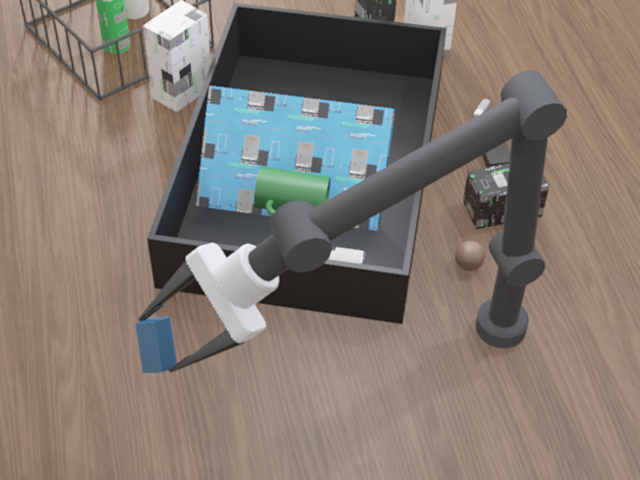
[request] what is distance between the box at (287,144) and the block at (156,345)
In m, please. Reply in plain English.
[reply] My estimate is 0.49 meters.
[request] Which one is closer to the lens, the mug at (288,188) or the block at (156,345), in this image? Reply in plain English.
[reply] It looks like the block is nearer.
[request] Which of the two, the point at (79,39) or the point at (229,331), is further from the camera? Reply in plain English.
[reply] Looks like the point at (79,39).
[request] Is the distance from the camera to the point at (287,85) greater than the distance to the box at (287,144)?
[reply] yes
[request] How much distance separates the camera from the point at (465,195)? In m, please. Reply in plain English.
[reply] Looks like 1.92 meters.
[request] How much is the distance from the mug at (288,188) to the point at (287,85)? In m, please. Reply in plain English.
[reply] Looks like 0.41 meters.
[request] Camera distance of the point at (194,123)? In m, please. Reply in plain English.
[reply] Its depth is about 1.89 meters.
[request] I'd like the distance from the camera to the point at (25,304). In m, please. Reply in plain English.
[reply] About 1.78 meters.
